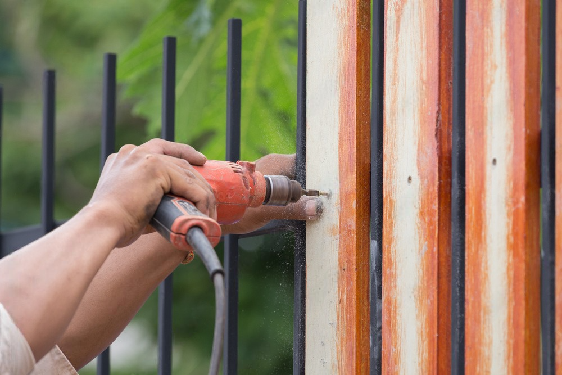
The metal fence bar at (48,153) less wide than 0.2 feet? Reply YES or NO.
YES

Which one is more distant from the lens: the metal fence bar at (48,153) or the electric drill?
The more distant is the metal fence bar.

